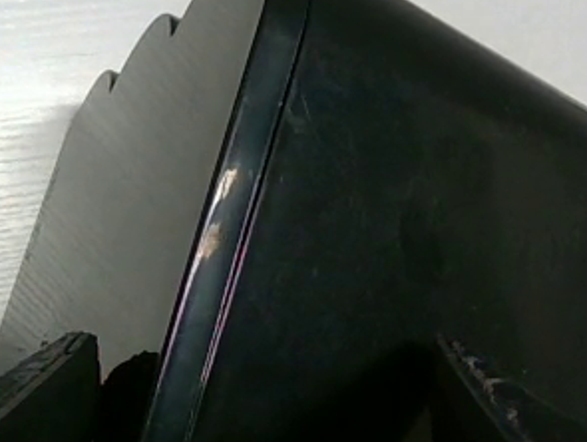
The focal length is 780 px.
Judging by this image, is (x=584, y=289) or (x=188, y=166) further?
(x=584, y=289)

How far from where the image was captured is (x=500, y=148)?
14.8 cm

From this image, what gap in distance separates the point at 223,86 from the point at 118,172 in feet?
0.204

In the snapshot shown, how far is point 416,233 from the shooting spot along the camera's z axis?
0.453 ft

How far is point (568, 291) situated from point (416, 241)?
1.50 inches

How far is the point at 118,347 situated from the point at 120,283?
16 millimetres

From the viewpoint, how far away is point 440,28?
5.97 inches

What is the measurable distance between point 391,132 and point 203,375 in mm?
53

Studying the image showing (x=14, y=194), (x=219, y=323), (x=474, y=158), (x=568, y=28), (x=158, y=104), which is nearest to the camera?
(x=219, y=323)

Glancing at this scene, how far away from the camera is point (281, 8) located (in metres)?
0.131

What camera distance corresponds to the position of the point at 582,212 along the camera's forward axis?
0.517 feet

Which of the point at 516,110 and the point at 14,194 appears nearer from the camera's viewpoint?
the point at 516,110

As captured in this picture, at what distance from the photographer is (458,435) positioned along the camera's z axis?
0.119 metres

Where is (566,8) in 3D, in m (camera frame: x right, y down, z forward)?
(0.152, -0.118, 0.441)

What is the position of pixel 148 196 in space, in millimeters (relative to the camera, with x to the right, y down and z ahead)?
(-28, -5, 153)

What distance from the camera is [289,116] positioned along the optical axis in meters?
0.128

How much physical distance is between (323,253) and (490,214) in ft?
0.121

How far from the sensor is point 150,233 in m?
0.143

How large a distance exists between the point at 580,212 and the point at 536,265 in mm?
16

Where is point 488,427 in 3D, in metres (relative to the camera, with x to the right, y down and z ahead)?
(0.026, 0.027, 0.102)

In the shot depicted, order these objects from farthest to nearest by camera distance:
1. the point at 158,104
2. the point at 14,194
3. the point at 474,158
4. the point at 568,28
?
the point at 568,28
the point at 14,194
the point at 158,104
the point at 474,158

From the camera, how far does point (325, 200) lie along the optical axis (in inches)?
5.11

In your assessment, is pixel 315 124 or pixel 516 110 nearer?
pixel 315 124
